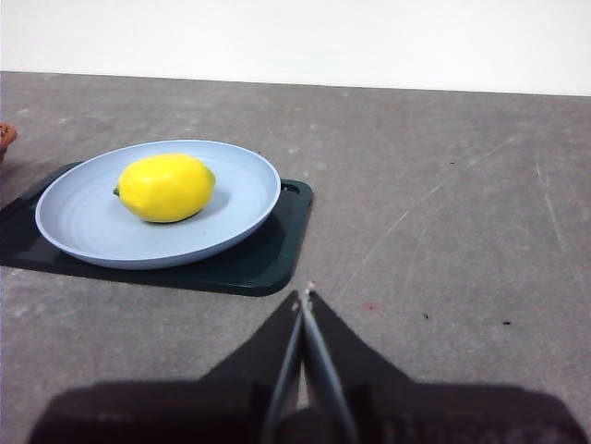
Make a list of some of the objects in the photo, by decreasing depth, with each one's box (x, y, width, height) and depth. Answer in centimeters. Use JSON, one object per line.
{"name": "brown object", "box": [0, 123, 18, 41], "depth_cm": 38.7}
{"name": "light blue plate", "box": [35, 140, 246, 129], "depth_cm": 35.9}
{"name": "yellow lemon", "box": [114, 154, 101, 69], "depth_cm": 32.4}
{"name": "black tray", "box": [0, 163, 313, 133], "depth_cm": 31.9}

